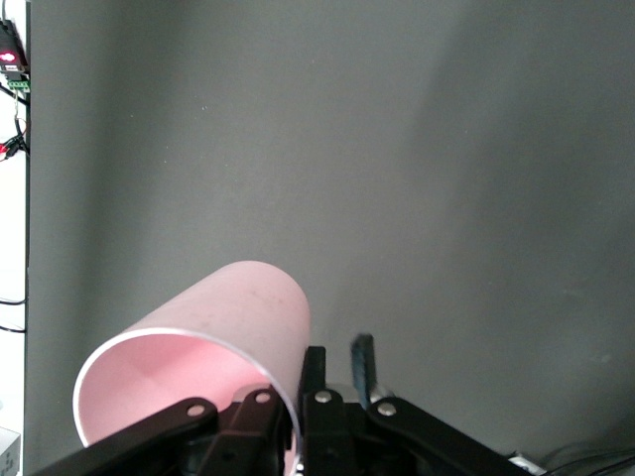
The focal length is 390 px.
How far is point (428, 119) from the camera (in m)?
0.484
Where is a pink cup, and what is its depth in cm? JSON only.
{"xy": [232, 332], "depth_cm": 11.3}
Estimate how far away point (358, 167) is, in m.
0.517
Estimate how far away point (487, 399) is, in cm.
65.7
